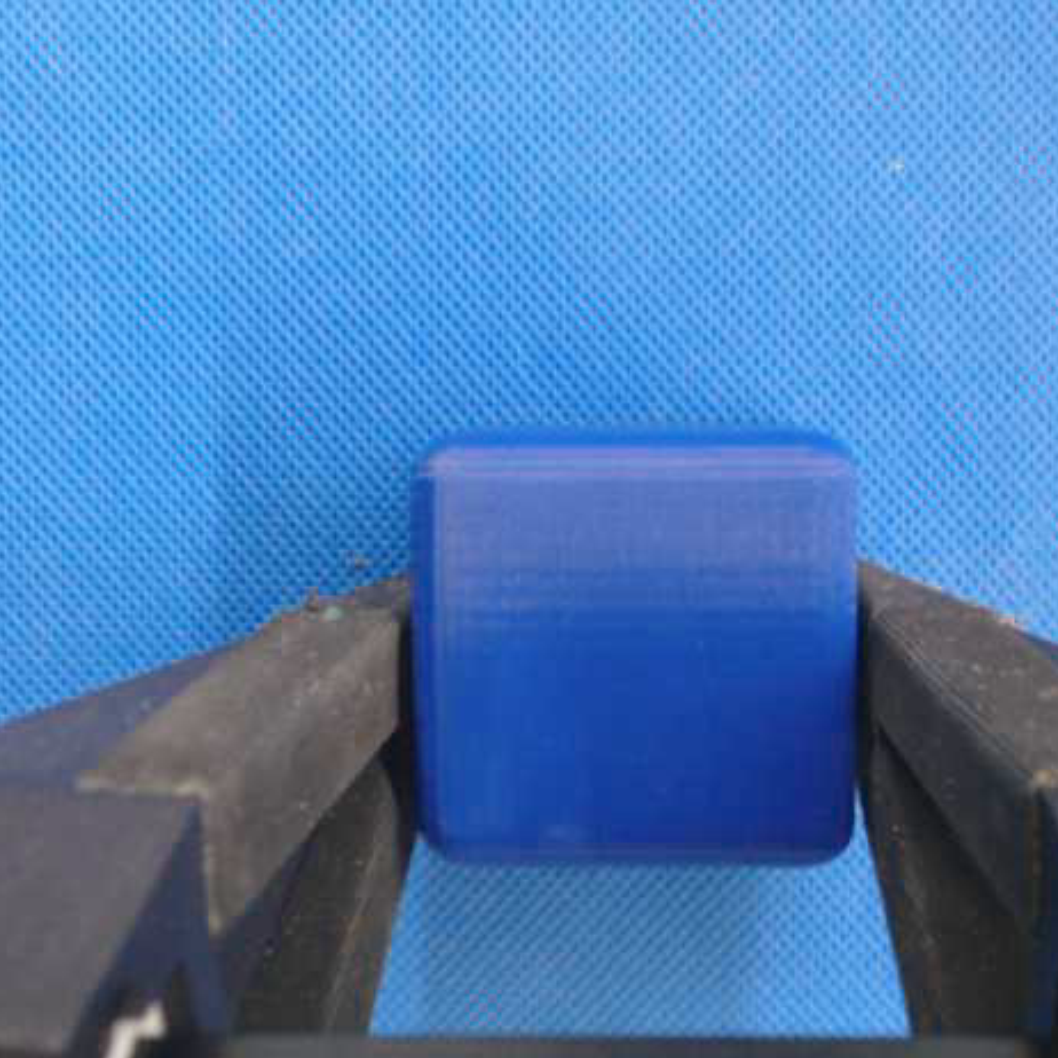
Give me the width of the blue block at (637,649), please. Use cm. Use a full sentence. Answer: The real width of the blue block at (637,649) is roughly 4.2 centimeters.
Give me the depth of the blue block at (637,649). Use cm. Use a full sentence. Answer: The blue block at (637,649) has a depth from the camera of 13.7 centimeters.
